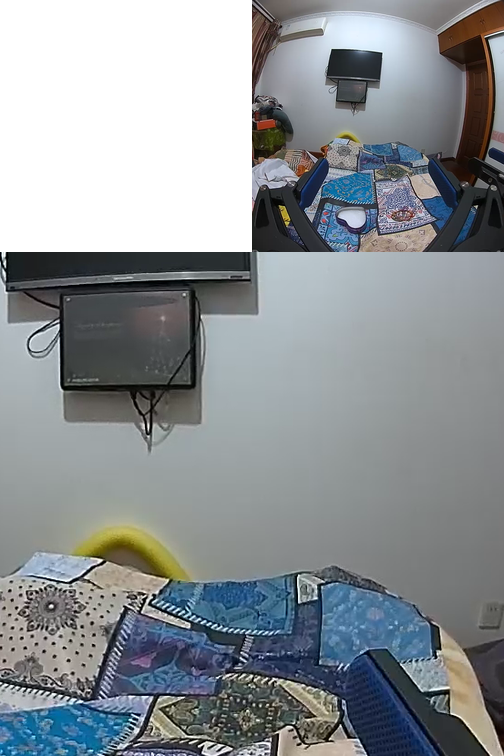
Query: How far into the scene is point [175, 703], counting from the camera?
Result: 0.67 metres
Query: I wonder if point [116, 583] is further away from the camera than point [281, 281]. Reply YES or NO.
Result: NO
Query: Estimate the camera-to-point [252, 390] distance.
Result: 1.63 metres
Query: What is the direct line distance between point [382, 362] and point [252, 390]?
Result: 0.40 metres
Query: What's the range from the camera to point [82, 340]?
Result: 1.50 metres
